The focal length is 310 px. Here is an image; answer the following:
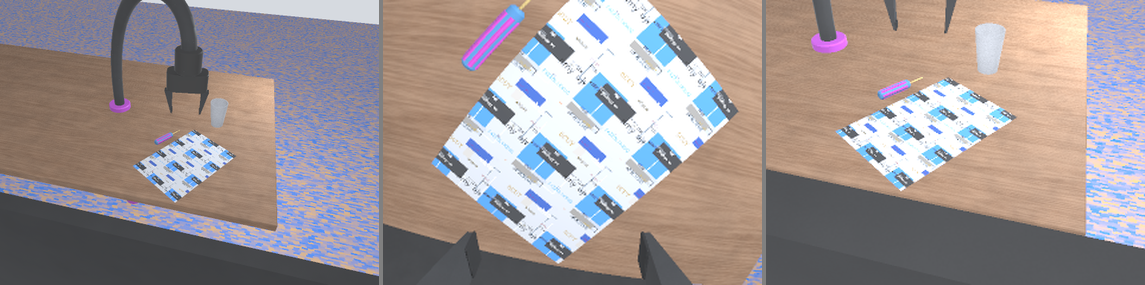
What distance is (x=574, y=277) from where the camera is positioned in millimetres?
802

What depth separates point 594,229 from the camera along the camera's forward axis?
0.37 metres

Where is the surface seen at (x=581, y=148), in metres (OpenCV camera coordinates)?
(0.009, 0.007, 0.335)

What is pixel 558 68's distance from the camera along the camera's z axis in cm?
30.7

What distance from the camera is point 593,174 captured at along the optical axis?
0.34 m

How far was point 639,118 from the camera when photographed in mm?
321

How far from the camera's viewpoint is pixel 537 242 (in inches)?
14.97

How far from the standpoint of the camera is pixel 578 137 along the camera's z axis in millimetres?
331

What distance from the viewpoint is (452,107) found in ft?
1.06

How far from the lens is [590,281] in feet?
2.62
